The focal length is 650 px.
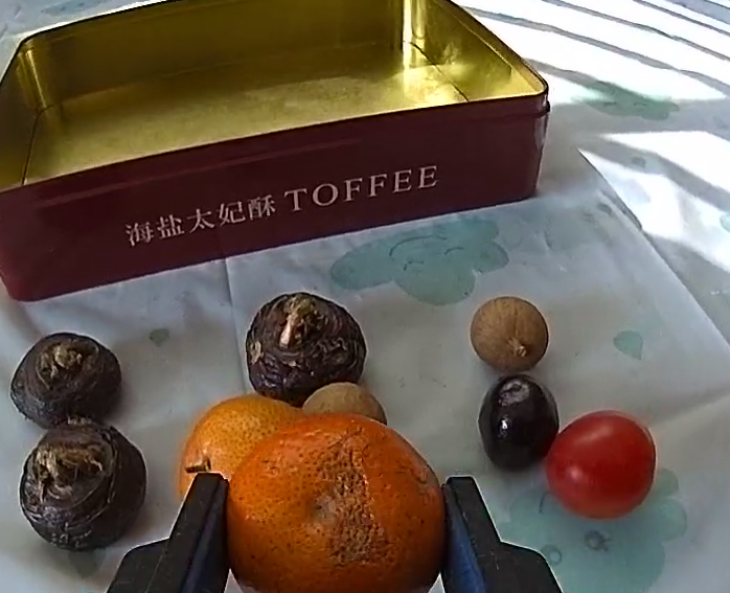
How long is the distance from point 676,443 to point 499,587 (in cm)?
13.3

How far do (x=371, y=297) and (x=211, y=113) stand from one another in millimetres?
161

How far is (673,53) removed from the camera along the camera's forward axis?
40.8 centimetres

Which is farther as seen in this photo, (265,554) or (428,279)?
(428,279)

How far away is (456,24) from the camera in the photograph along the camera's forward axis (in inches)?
12.59

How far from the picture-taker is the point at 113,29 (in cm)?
32.9

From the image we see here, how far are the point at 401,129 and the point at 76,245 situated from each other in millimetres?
128

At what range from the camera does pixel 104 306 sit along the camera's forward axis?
0.229 m

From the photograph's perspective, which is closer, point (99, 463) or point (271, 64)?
point (99, 463)

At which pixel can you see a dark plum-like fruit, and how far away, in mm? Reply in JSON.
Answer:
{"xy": [518, 419], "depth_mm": 174}

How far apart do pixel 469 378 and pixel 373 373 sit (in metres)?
0.031

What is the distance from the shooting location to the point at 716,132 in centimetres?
33.1

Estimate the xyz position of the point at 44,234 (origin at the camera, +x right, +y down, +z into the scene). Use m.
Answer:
(-0.117, -0.024, 0.214)

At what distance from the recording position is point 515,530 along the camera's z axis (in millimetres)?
169

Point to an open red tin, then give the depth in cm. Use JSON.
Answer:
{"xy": [267, 213], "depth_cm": 24.0}

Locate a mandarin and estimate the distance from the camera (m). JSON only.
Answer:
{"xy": [335, 524], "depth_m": 0.098}

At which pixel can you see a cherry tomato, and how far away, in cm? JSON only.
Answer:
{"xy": [601, 464], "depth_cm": 15.8}

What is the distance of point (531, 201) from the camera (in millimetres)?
275

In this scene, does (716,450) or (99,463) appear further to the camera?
(716,450)

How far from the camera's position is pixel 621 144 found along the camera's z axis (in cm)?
31.2

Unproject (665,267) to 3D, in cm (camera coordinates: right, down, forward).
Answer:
(12.4, -1.3, 24.5)
